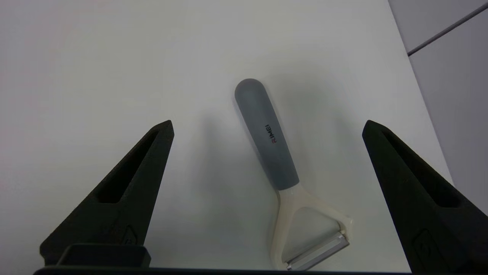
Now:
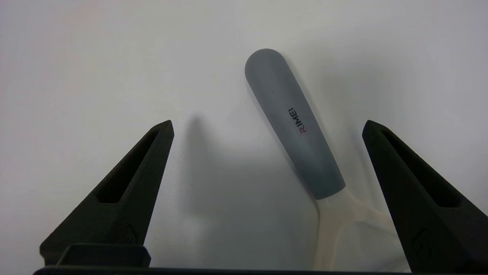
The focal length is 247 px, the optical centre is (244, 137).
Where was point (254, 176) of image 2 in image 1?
[229, 170]
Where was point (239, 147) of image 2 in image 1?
[219, 146]
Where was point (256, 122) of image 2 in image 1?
[233, 127]
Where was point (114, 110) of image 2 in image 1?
[112, 107]
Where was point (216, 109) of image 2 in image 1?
[201, 114]
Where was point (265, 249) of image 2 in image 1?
[235, 228]
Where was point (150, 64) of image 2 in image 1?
[146, 71]
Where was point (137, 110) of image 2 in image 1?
[133, 109]
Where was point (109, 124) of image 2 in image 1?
[107, 119]
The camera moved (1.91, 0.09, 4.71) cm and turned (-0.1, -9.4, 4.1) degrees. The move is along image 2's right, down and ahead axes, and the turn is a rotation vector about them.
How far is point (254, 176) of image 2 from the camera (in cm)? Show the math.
Match in image 1: (229, 170)
Lens distortion: small
Corrected for the turn = (229, 170) rotated by (0.1, 9.4, -4.1) degrees = (272, 169)
Shift in x = 272 - 254 = 18 px
Pixels from centre = 272 - 244 = 28 px
Depth = (focal length * move right - pixels from centre * move ahead) / shift = (247 * 1.91 - 28 * 4.71) / 18 = (471.77 - 131.88) / 18 = 339.89 / 18 = 18.9 cm
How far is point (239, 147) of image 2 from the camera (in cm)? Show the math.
Match in image 1: (219, 146)
Lens distortion: small
Corrected for the turn = (219, 146) rotated by (0.1, 9.4, -4.1) degrees = (260, 146)
Shift in x = 260 - 239 = 21 px
Pixels from centre = 260 - 244 = 16 px
Depth = (focal length * move right - pixels from centre * move ahead) / shift = (247 * 1.91 - 16 * 4.71) / 21 = (471.77 - 75.36) / 21 = 396.41 / 21 = 18.9 cm
